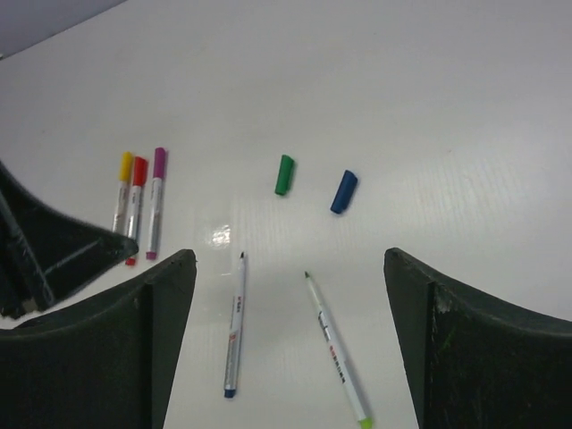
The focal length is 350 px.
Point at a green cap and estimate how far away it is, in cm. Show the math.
Location: (283, 174)
Opposite edges: (281, 196), (289, 156)
Size in the image = √((289 − 281)² + (196 − 156)²) = 41 px
Physical size ≈ 4.2 cm
Distance from the camera = focal length × physical size ÷ size in the image = 350 × 4.2 ÷ 41 = 35.9 cm
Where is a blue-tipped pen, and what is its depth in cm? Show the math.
Location: (235, 329)
Opposite edges: (229, 398), (243, 252)
Size in the image = √((243 − 229)² + (398 − 252)²) = 147 px
Physical size ≈ 13.5 cm
Distance from the camera = focal length × physical size ÷ size in the image = 350 × 13.5 ÷ 147 = 32.1 cm
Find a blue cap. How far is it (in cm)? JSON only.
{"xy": [344, 191], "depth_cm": 33.1}
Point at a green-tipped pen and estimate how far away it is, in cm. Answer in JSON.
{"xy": [336, 353], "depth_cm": 29.1}
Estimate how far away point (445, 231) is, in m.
0.296
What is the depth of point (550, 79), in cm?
30.0
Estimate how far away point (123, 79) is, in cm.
52.3
